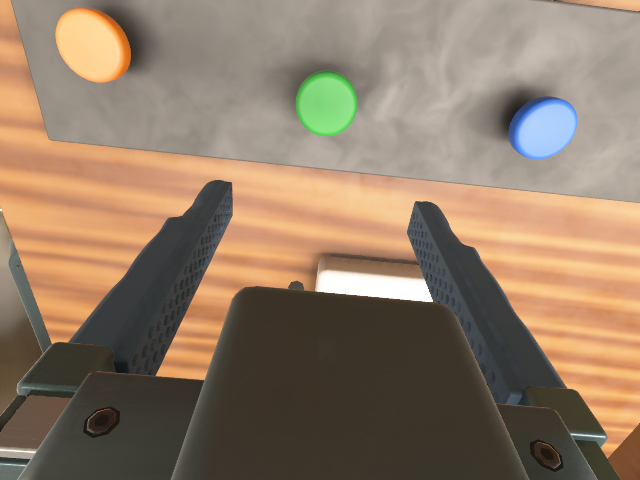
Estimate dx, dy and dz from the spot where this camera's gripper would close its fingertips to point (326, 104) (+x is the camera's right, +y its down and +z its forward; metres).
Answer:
(0.003, -0.080, 0.090)

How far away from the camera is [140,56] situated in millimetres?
277

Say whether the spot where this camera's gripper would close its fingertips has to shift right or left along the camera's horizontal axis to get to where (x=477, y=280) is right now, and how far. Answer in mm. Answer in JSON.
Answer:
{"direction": "right", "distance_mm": 47}

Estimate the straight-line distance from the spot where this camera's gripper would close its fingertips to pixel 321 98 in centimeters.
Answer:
12.2

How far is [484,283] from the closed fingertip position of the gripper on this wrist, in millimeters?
79

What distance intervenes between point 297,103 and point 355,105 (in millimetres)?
41

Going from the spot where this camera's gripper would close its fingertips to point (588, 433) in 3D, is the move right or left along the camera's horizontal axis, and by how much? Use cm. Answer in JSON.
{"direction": "right", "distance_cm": 5.1}

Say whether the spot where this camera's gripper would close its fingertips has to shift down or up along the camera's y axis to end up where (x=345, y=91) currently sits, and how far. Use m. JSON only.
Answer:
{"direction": "up", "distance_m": 0.088}

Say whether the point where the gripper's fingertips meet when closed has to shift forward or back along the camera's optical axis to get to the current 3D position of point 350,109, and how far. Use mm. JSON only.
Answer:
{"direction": "forward", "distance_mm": 92}

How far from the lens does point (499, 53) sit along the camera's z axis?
0.272 meters

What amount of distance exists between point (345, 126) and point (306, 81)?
41mm

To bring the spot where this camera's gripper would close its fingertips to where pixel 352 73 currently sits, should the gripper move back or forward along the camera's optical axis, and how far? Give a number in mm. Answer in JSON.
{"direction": "forward", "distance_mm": 113}

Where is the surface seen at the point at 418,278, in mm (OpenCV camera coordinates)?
(94, 37, 353)

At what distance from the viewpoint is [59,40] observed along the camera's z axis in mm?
241

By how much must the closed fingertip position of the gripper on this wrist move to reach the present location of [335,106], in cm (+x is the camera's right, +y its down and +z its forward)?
(1.0, -7.9, 9.1)

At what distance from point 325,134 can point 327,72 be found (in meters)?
0.041

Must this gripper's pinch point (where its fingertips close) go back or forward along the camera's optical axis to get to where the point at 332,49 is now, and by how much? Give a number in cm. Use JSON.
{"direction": "forward", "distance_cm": 10.5}

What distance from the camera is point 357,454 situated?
0.032m

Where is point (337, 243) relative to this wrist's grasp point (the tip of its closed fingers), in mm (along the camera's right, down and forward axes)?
(16, 18, 200)

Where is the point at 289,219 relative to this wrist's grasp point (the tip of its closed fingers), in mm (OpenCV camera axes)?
(-31, -5, 187)
